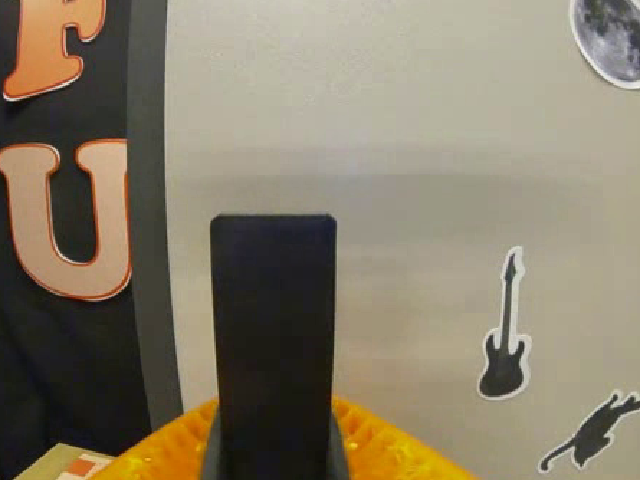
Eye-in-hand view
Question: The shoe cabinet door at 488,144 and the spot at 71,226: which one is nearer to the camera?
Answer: The shoe cabinet door at 488,144.

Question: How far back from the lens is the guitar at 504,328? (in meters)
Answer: 0.167 meters.

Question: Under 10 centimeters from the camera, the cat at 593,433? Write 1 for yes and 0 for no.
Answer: 0

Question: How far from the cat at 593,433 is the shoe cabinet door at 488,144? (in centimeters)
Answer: 15.6 centimeters.

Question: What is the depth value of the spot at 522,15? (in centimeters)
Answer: 14.7 centimeters.

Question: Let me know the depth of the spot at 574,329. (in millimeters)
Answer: 165 millimeters.

